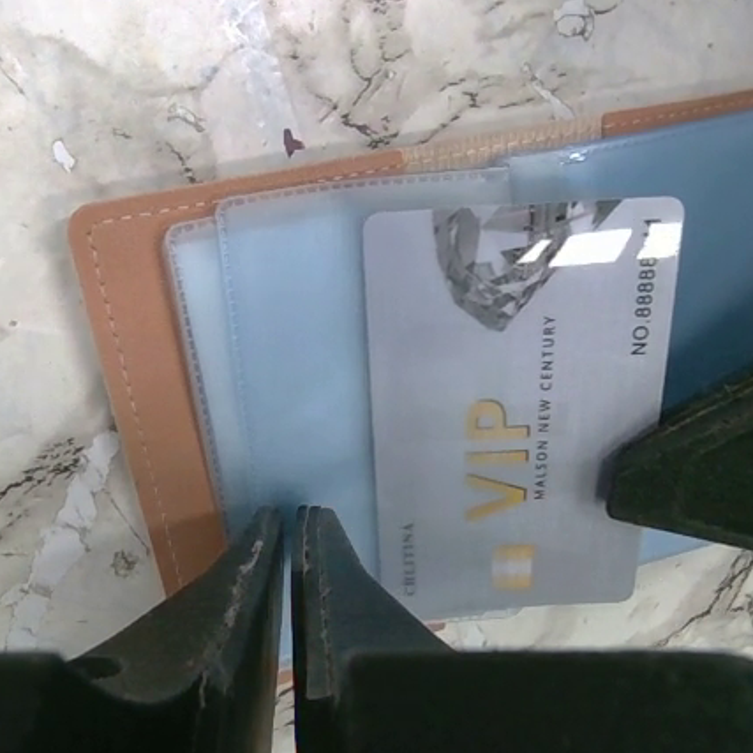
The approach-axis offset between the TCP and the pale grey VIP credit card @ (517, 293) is 24 millimetres.
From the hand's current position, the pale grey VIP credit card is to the right.
